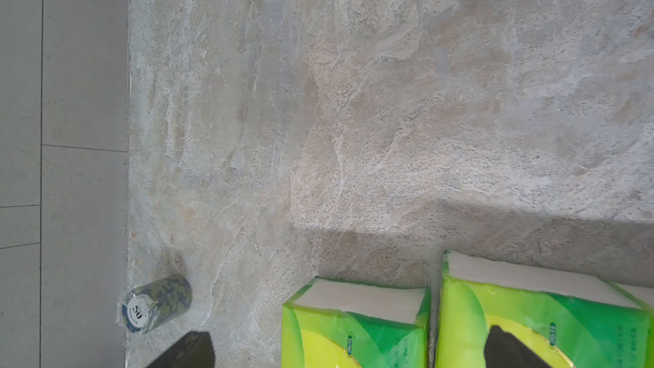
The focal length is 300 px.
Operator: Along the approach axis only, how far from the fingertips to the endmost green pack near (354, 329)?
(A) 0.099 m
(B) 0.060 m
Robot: B
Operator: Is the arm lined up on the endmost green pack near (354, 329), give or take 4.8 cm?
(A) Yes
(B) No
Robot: B
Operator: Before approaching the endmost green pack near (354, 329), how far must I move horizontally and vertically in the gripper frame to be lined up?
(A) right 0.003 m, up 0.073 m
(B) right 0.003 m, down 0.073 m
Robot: B
